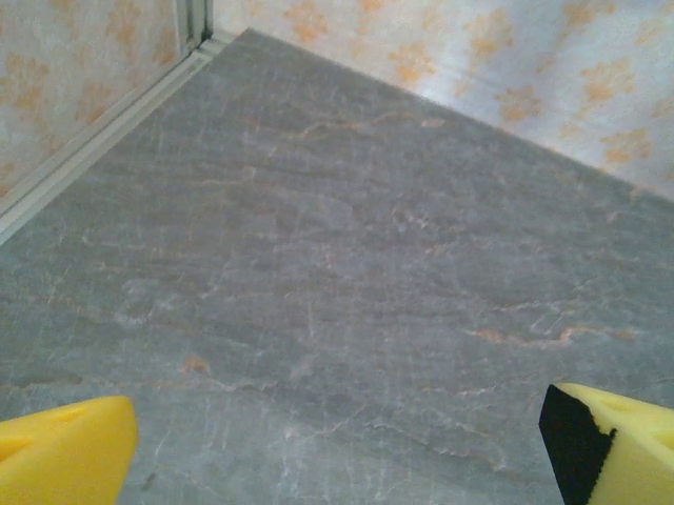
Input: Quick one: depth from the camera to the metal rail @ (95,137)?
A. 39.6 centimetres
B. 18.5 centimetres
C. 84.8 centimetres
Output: A.
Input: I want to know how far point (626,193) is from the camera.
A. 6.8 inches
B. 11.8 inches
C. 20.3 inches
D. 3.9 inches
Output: C.
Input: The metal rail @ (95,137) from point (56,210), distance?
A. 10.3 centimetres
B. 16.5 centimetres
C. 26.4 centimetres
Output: A.
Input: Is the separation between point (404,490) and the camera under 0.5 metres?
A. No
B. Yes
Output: B.
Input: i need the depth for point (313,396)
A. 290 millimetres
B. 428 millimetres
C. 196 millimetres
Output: A.
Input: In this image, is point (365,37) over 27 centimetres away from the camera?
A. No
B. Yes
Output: B.
